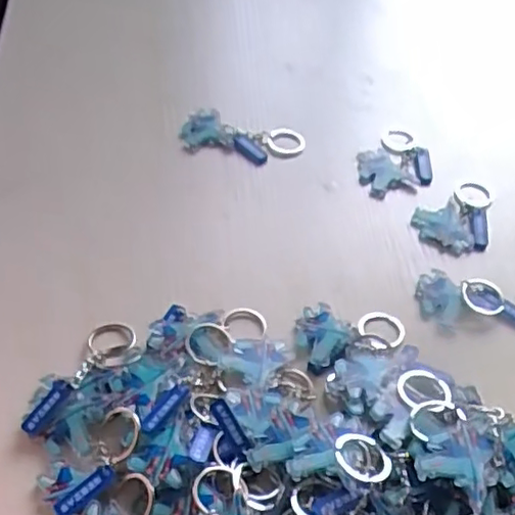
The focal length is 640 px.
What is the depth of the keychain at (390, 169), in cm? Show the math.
Endpoints: (357, 164), (431, 164)
Real span ≈ 5.1 cm
Span in the image = 431 − 357 = 74 px
Depth = focal length × real span ÷ span in the image = 640 × 5.1 ÷ 74 = 44.1 cm
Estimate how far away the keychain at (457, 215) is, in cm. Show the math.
Endpoints: (410, 220), (488, 220)
Real span ≈ 5.0 cm
Span in the image = 488 − 410 = 78 px
Depth = focal length × real span ÷ span in the image = 640 × 5.0 ÷ 78 = 41.0 cm
